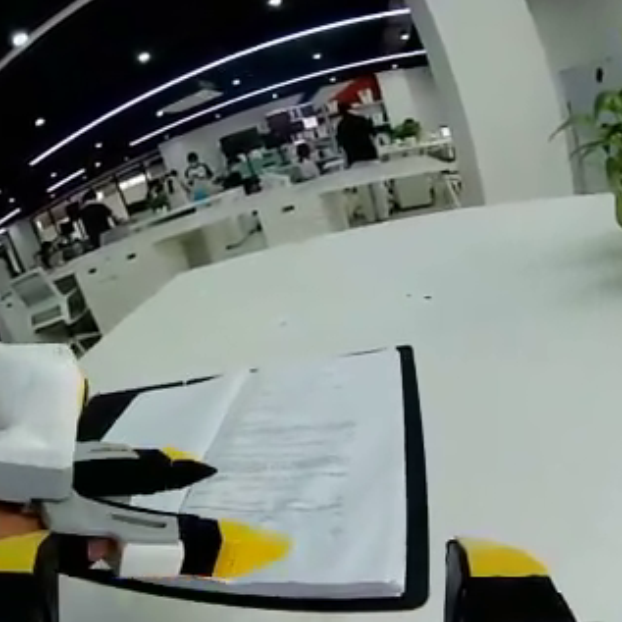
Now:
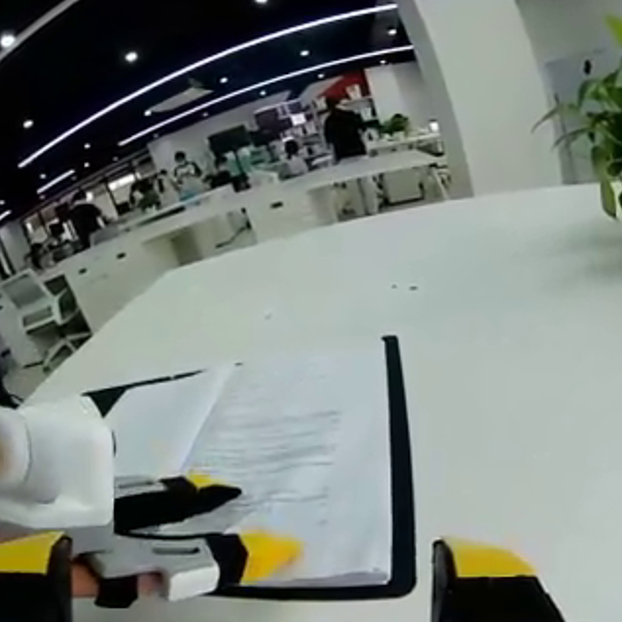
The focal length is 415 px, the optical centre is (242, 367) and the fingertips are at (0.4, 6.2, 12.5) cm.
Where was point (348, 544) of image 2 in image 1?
[362, 554]
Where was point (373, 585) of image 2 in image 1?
[388, 597]
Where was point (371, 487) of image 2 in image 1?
[385, 498]
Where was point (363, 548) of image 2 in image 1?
[378, 558]
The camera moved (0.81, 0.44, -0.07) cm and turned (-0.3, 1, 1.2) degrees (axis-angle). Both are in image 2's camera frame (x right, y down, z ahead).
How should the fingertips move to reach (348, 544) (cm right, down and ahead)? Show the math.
Same point in image 1: (362, 554)
Lens distortion: too large to triangulate
Estimated depth ≈ 23.8 cm
Right of the camera ≈ 6.7 cm
Down from the camera ≈ 11.1 cm
From the fingertips = (right, down, depth) − fingertips = (6.7, 11.1, 23.8) − (0.4, 6.2, 12.5) = (6.3, 4.9, 11.3) cm
If I closed now, would that point be between the fingertips? no
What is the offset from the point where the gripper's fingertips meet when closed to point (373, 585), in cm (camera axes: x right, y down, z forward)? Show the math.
Same point in image 1: (388, 597)
Lens distortion: too large to triangulate
Estimated depth ≈ 21.6 cm
Right of the camera ≈ 7.9 cm
Down from the camera ≈ 13.1 cm
From the fingertips = (right, down, depth) − fingertips = (7.9, 13.1, 21.6) − (0.4, 6.2, 12.5) = (7.5, 6.9, 9.1) cm
If I closed now, would that point be between the fingertips? no
